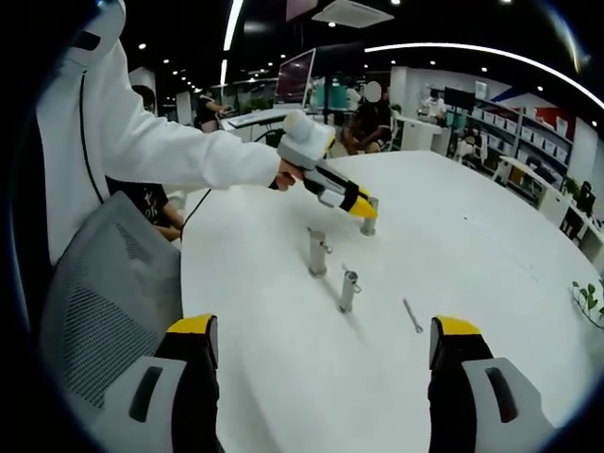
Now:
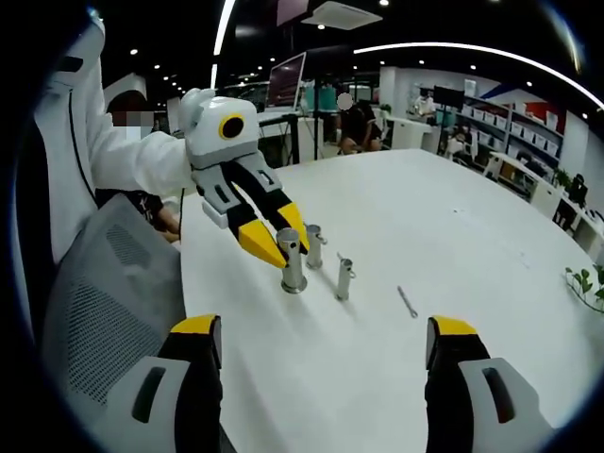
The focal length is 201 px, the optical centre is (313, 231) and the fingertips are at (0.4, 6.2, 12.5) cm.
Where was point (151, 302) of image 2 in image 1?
[148, 304]
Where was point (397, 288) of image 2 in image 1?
[403, 301]
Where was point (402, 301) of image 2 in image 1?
[407, 315]
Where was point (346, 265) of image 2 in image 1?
[351, 278]
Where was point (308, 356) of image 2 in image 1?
[307, 367]
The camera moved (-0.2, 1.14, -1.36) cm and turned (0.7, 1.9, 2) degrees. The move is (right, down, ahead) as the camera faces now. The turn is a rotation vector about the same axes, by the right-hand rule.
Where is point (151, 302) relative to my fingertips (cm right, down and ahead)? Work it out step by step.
In image 1: (148, 304)
Lens distortion: too large to triangulate
Depth by eye ≈ 20.2 cm
Right of the camera ≈ -23.0 cm
Down from the camera ≈ 10.1 cm
From the fingertips = (right, down, depth) - fingertips = (-23.0, 10.1, 20.2) - (0.4, 6.2, 12.5) = (-23.4, 3.9, 7.7) cm
Between the fingers? no
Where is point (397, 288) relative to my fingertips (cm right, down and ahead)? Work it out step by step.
In image 1: (403, 301)
Lens distortion: too large to triangulate
Depth by eye ≈ 25.0 cm
Right of the camera ≈ 11.5 cm
Down from the camera ≈ 7.8 cm
From the fingertips = (right, down, depth) - fingertips = (11.5, 7.8, 25.0) - (0.4, 6.2, 12.5) = (11.1, 1.6, 12.5) cm
Between the fingers? no
